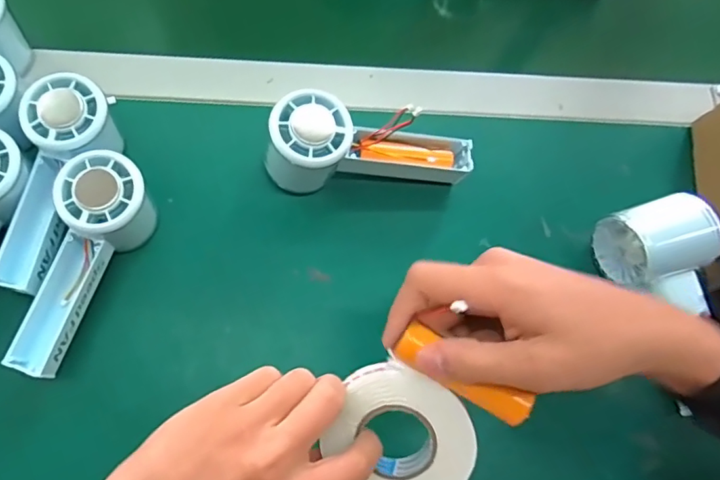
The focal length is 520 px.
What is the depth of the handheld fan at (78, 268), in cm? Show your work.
Edge pixels: (117, 152), (51, 379)
True size ~ 16.2 cm
Size in pixels = sqrt((117 - 51)**2 + (379 - 152)**2) = 236 px
Depth = focal length * true size / size in pixels = 520 * 16.2 / 236 = 35.7 cm
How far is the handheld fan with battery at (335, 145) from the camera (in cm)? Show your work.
Edge pixels: (264, 159), (471, 144)
True size ~ 15.3 cm
Size in pixels = sqrt((471 - 264)**2 + (159 - 144)**2) = 208 px
Depth = focal length * true size / size in pixels = 520 * 15.3 / 208 = 38.2 cm
